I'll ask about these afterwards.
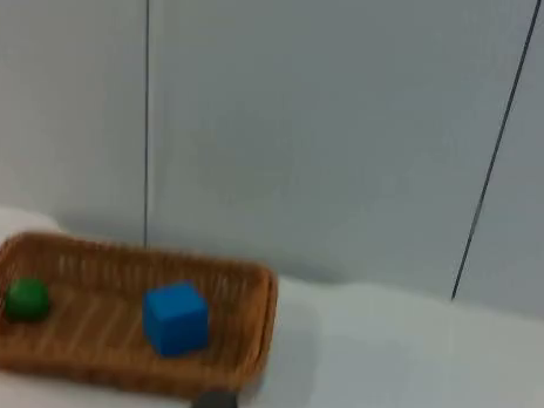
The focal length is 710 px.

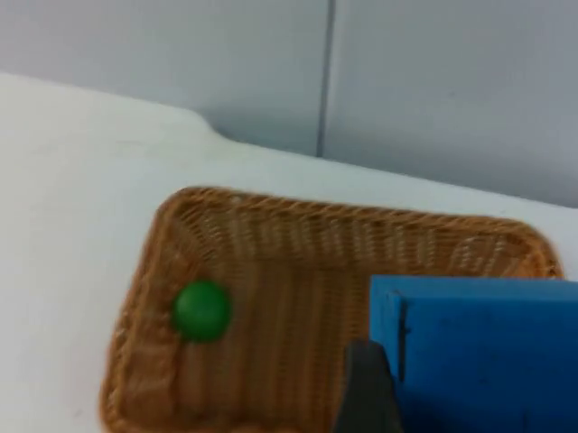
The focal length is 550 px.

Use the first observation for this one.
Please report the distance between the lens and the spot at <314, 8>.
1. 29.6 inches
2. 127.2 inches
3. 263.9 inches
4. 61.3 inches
1
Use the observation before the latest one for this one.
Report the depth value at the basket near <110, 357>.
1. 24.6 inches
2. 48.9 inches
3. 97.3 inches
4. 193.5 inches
1
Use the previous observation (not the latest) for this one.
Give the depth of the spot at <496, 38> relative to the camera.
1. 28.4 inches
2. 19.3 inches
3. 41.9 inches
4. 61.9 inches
1
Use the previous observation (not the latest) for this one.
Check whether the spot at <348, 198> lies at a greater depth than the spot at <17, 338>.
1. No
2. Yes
2
